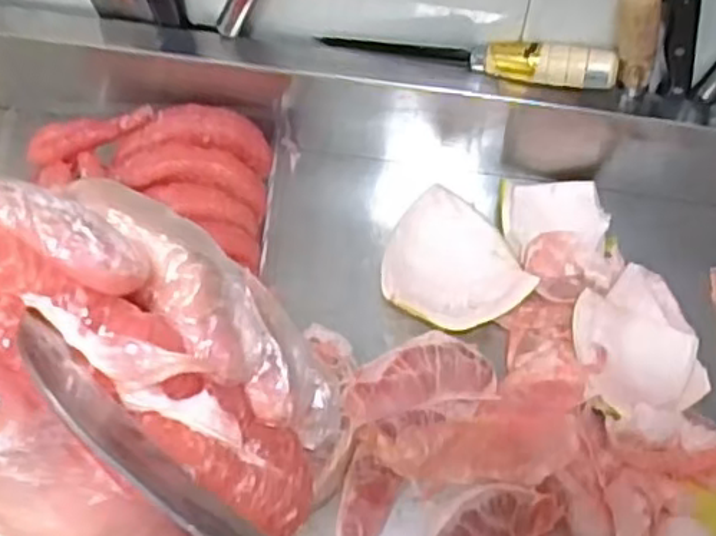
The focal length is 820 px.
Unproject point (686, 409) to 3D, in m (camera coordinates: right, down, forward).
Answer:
(0.217, 0.093, 0.533)

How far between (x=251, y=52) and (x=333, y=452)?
29.0 cm

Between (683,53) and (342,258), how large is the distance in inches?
10.97

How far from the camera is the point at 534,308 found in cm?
57.9

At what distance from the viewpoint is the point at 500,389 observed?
0.558 m

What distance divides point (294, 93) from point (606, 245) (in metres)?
0.267

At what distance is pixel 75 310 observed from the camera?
0.514 ft

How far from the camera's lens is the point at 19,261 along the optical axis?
0.152 metres

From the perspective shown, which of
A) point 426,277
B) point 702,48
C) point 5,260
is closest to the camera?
point 5,260

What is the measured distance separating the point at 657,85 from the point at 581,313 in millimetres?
167

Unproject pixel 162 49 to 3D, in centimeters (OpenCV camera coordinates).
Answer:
(-14.3, -16.1, 61.2)

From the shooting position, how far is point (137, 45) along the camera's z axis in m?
0.613

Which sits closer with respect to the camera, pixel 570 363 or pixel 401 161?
pixel 570 363

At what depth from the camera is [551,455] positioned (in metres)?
0.528

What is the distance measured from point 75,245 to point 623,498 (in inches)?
17.77

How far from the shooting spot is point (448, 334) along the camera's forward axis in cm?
56.8

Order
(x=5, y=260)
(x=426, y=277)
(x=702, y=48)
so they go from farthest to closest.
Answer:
1. (x=426, y=277)
2. (x=702, y=48)
3. (x=5, y=260)

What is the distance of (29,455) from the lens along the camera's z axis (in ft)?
0.493

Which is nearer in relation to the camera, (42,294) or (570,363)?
(42,294)

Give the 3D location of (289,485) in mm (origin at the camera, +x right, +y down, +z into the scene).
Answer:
(-16, 50, 191)

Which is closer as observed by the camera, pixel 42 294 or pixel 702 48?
pixel 42 294

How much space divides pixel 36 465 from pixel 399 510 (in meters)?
0.418

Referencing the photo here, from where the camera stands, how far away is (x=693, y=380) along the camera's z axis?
538mm
